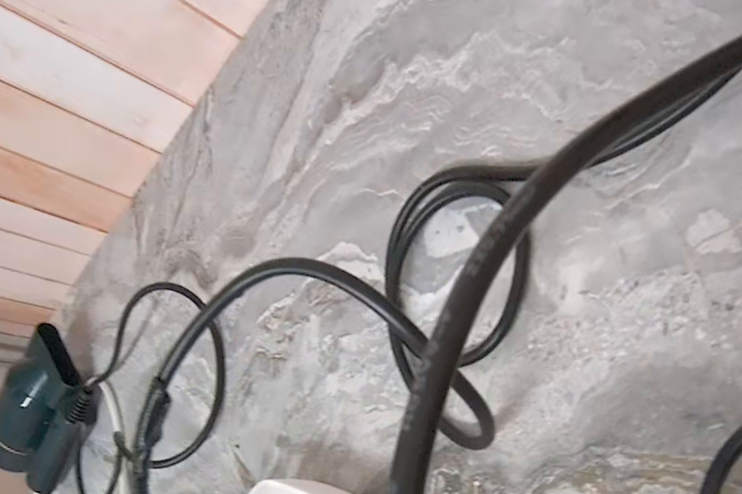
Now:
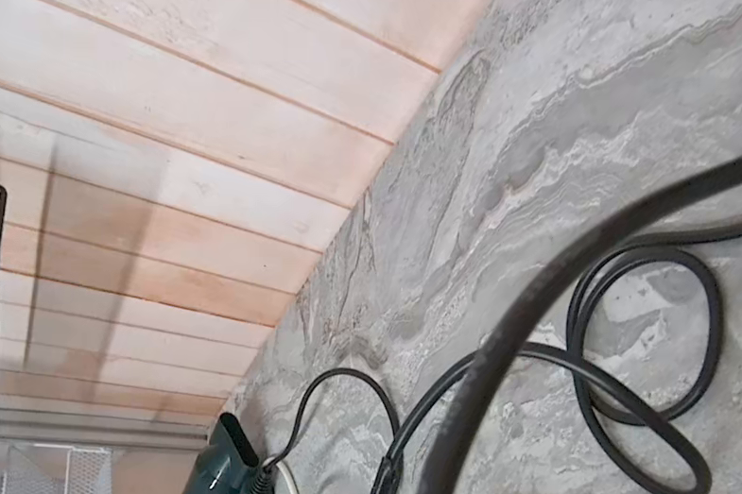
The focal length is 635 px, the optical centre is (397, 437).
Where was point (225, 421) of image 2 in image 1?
[43, 332]
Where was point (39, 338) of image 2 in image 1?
out of view
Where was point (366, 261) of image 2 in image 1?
[204, 167]
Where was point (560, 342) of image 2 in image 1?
[379, 274]
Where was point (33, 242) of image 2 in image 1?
out of view
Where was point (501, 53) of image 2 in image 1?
out of view
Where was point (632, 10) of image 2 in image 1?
out of view
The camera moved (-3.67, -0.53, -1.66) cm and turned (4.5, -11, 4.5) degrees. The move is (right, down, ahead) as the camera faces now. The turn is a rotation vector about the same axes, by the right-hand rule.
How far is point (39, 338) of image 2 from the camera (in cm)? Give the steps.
Same point in image 1: out of view, so can't triangulate
Depth by eye ≈ 71.8 cm
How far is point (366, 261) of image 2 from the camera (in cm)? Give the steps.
Same point in image 1: (204, 167)
Lens distortion: small, but non-square pixels can throw off triangulation
Depth by eye ≈ 51.2 cm
